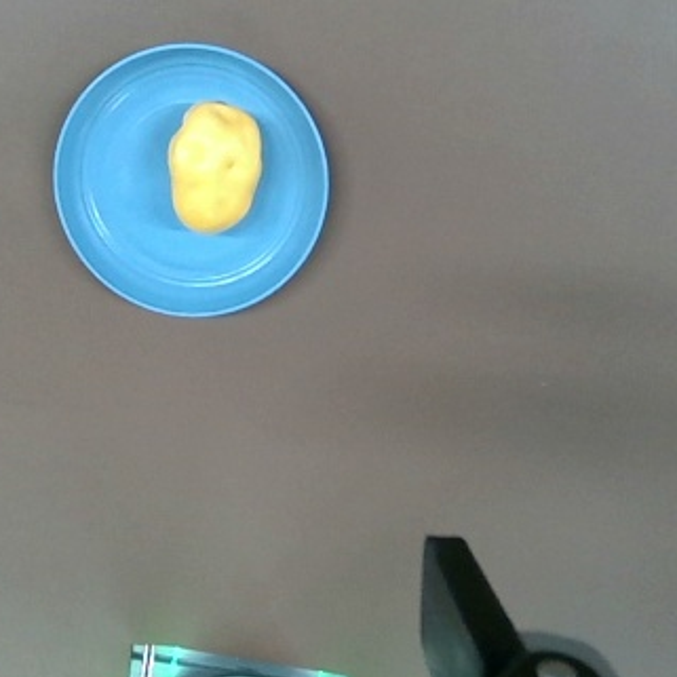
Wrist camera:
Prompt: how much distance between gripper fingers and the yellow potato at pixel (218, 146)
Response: ~407 mm

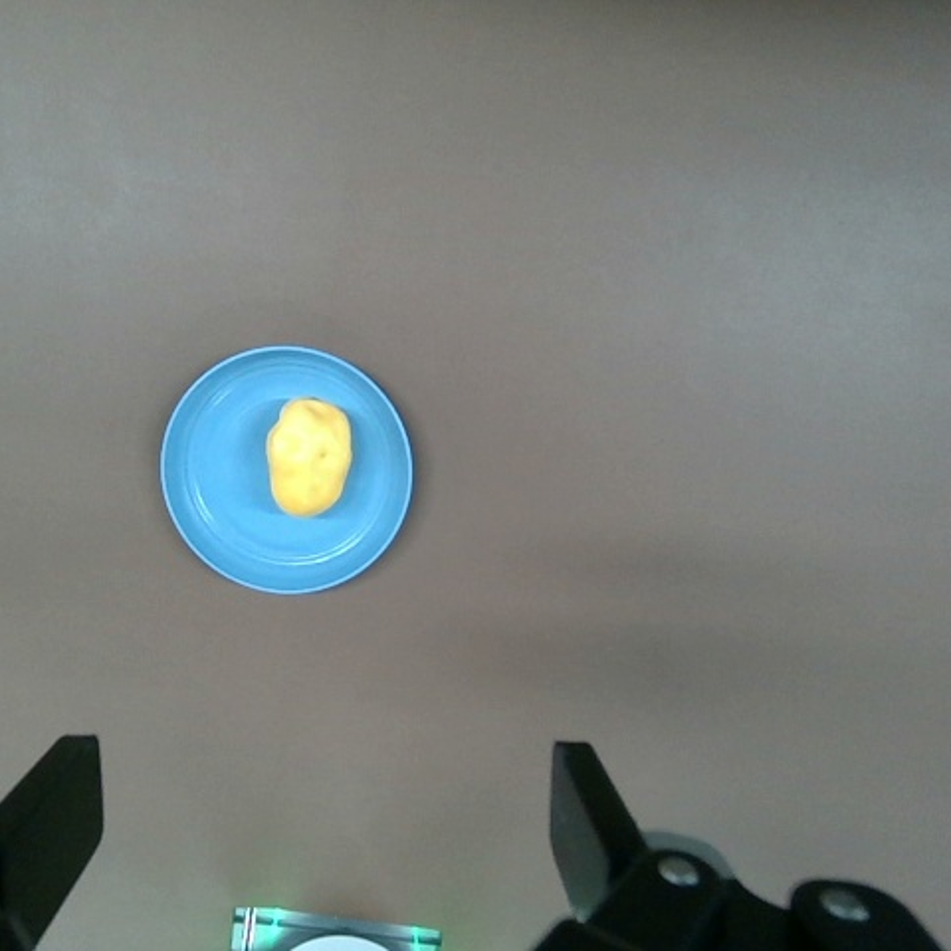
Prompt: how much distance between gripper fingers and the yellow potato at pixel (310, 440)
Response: ~417 mm

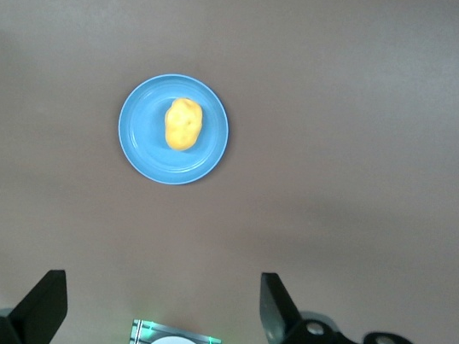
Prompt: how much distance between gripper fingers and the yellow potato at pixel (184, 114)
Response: ~414 mm

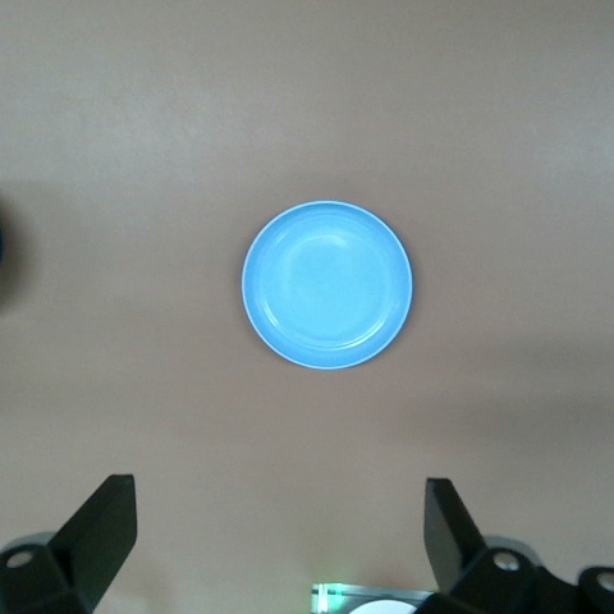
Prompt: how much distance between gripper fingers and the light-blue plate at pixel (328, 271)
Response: ~443 mm

